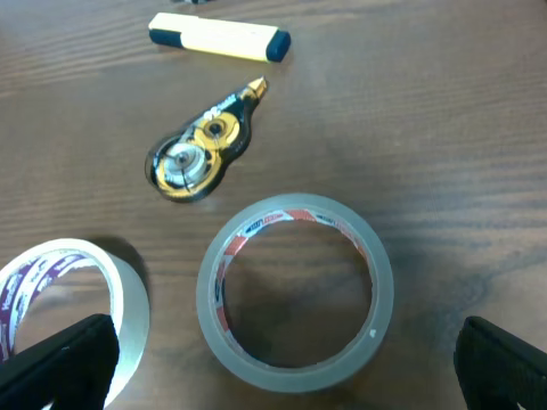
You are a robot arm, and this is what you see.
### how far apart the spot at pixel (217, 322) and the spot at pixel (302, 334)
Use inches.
1.6

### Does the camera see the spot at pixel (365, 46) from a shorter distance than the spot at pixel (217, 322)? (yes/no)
No.

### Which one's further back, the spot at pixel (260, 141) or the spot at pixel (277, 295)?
spot at pixel (260, 141)

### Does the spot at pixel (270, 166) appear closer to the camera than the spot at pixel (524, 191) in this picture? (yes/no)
No.

